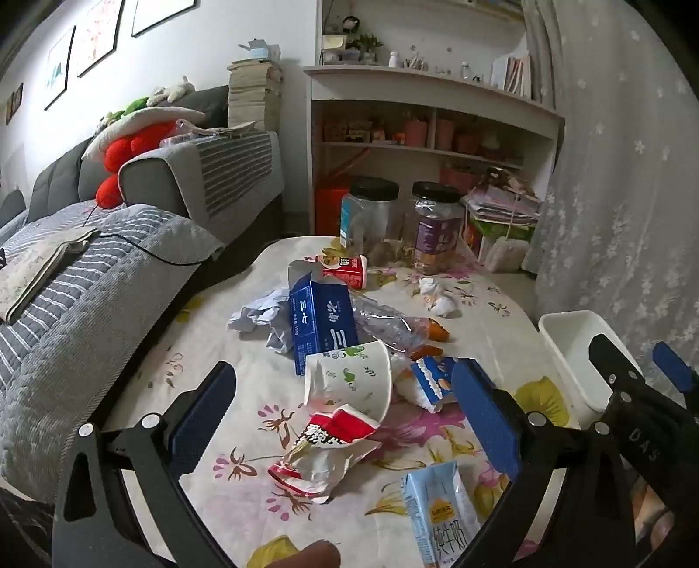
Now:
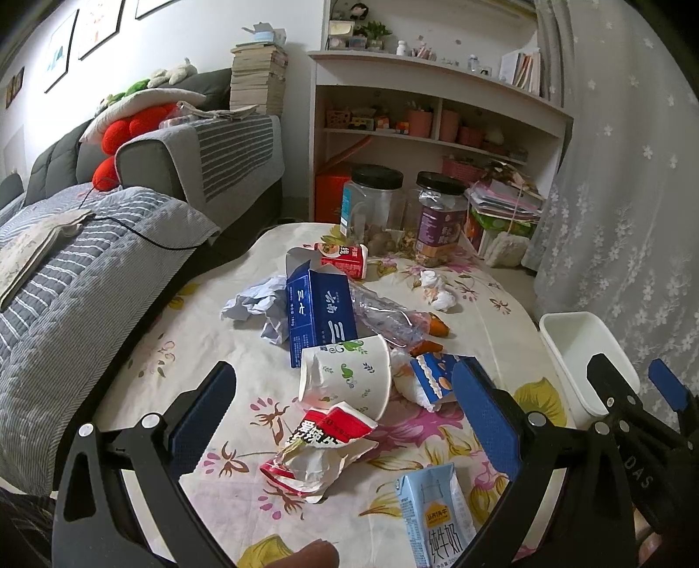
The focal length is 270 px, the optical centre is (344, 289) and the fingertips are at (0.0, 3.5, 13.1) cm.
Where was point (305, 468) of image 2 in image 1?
[311, 468]
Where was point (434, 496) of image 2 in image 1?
[438, 493]
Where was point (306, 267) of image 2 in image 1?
[308, 278]
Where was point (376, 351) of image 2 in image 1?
[377, 356]
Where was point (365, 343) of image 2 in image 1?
[366, 348]
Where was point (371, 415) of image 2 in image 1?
[374, 416]
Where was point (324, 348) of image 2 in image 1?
[327, 354]
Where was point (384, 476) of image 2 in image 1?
[388, 476]
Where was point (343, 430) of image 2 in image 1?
[347, 431]
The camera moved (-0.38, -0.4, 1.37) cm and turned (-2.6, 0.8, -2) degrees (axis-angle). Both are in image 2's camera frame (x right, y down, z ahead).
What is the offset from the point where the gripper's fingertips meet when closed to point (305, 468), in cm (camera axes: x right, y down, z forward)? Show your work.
In image 1: (311, 468)
Lens distortion: noticeable, but triangulation still works here
Corrected for the turn = (311, 468) rotated by (2.6, -0.8, 2) degrees = (302, 450)
Parallax in y = 450 - 468 = -18 px
Pixels from centre = 450 - 289 = 161 px
Depth = (focal length · move down - pixels from centre · move ahead) / parallax = (270 · (-0.4) - 161 · 1.37) / (-18) = (-108 - 220.57) / (-18) = -328.57 / (-18) = 18.3 cm
Right of the camera ≈ -3.2 cm
Down from the camera ≈ 14.6 cm
Offset = (right, down, depth) - fingertips = (-3.2, 14.6, 18.3) - (0.0, 3.5, 13.1) = (-3.2, 11.1, 5.2) cm
Between the fingers? no
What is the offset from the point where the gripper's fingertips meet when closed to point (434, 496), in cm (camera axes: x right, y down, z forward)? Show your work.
In image 1: (438, 493)
Lens distortion: too large to triangulate
Estimated depth ≈ 16.6 cm
Right of the camera ≈ 7.5 cm
Down from the camera ≈ 17.3 cm
Offset = (right, down, depth) - fingertips = (7.5, 17.3, 16.6) - (0.0, 3.5, 13.1) = (7.5, 13.8, 3.5) cm
Between the fingers? no
